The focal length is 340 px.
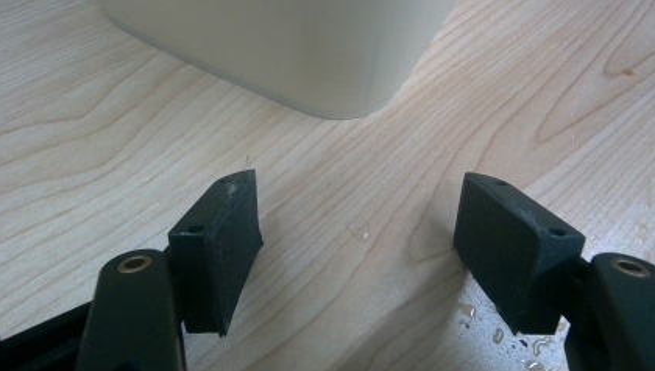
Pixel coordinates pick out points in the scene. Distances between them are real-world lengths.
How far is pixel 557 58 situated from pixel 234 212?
5.76 inches

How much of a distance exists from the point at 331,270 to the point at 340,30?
68 millimetres

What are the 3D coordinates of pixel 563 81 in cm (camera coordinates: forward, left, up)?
(13.5, -9.5, 4.2)

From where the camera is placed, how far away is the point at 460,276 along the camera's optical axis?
0.101 m

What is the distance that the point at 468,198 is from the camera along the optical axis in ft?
0.279

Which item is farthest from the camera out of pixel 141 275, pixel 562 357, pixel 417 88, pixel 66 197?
pixel 417 88

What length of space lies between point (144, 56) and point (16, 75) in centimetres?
5.0

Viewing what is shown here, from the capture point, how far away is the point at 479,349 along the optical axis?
9.2cm

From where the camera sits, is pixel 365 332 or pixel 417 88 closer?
pixel 365 332

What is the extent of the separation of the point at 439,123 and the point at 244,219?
0.267ft

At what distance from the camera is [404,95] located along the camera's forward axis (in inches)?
5.14

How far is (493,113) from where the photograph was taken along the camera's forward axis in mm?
127

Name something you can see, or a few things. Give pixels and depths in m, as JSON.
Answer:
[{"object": "square tub", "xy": [309, 52], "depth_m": 0.103}]

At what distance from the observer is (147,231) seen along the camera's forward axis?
0.106 metres

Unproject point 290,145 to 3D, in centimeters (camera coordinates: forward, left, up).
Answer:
(12.0, 1.3, 1.4)

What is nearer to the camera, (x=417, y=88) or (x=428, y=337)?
(x=428, y=337)

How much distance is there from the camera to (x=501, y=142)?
12.2 cm

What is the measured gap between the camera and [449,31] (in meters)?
0.147
